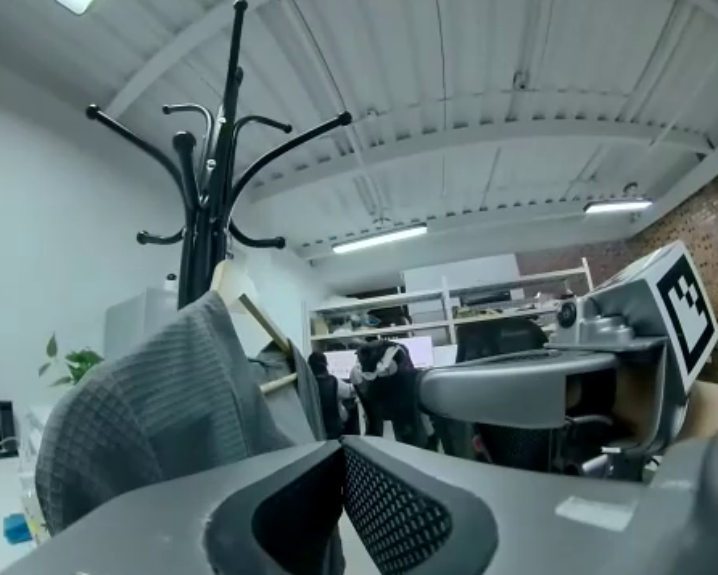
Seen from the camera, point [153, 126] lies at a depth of 4.2 feet.
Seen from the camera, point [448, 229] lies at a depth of 10.6 feet.
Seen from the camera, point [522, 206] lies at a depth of 9.9 feet.
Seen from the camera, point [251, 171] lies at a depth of 1.0 feet.
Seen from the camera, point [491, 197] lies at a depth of 9.3 feet.
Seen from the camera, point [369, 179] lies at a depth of 7.8 feet.
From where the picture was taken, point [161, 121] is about 4.2 feet away.
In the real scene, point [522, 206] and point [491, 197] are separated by 2.0 feet, point to point.
